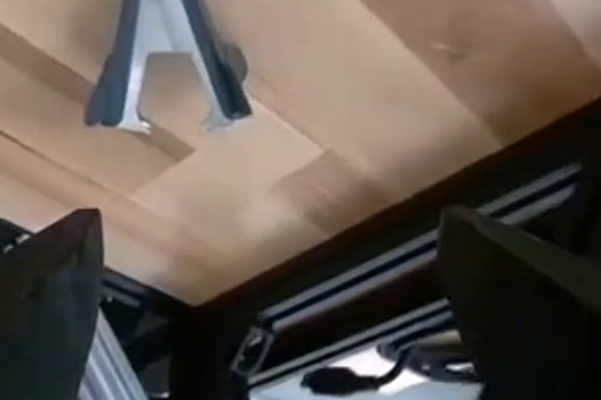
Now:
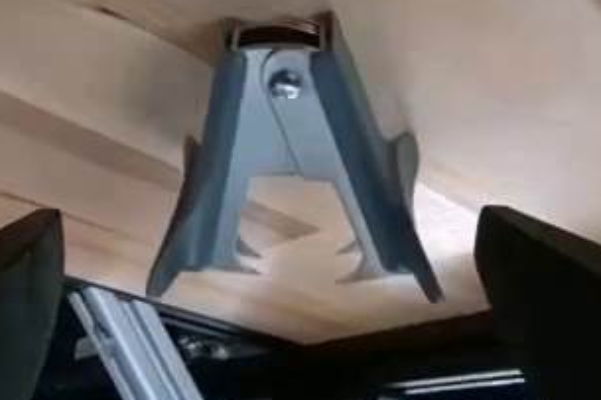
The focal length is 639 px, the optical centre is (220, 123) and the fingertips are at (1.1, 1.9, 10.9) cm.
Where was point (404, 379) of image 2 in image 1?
[266, 310]
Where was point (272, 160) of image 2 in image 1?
[158, 43]
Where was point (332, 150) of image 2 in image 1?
[192, 41]
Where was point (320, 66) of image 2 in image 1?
out of view
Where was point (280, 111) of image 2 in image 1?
[161, 10]
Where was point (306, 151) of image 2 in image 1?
[176, 38]
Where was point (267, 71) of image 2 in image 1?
out of view
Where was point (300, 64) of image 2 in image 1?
out of view
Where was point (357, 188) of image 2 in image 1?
[207, 68]
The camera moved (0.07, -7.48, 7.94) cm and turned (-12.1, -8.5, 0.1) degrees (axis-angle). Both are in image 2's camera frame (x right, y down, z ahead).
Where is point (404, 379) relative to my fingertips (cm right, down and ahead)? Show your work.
In image 1: (266, 310)
Lens distortion: small
Corrected for the turn = (266, 310) rotated by (12.1, 8.5, -0.1) degrees = (360, 172)
Disparity in y = 172 - 379 = -207 px
Pixels from centre = 172 - 123 = 49 px
Depth = (focal length · move down - pixels from centre · move ahead) / disparity = (639 · (-7.48) - 49 · 7.94) / (-207) = (-4779.72 - 389.06) / (-207) = -5168.78 / (-207) = 25.0 cm
Right of the camera = (x - centre x) · depth / focal length = (404 - 220) · 25.0 / 639 = 7.2 cm
Down from the camera = (y - centre y) · depth / focal length = (379 - 123) · 25.0 / 639 = 10.0 cm
From the fingertips = (right, down, depth) - fingertips = (7.2, 10.0, 25.0) - (1.1, 1.9, 10.9) = (6.1, 8.1, 14.1) cm
Is that point where the fingertips would close? no
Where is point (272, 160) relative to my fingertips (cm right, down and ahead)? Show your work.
In image 1: (158, 43)
Lens distortion: small
Corrected for the turn = (158, 43) rotated by (12.1, 8.5, -0.1) degrees = (252, -100)
Disparity in y = -100 - 160 = -260 px
Pixels from centre = -100 - 123 = -223 px
Depth = (focal length · move down - pixels from centre · move ahead) / disparity = (639 · (-7.48) - (-223) · 7.94) / (-260) = (-4779.72 - (-1770.62)) / (-260) = -3009.1 / (-260) = 11.6 cm
Right of the camera = (x - centre x) · depth / focal length = (272 - 220) · 11.6 / 639 = 0.9 cm
Down from the camera = (y - centre y) · depth / focal length = (160 - 123) · 11.6 / 639 = 0.7 cm
From the fingertips = (right, down, depth) - fingertips = (0.9, 0.7, 11.6) - (1.1, 1.9, 10.9) = (-0.2, -1.2, 0.7) cm
Is that point where the fingertips would close? maybe
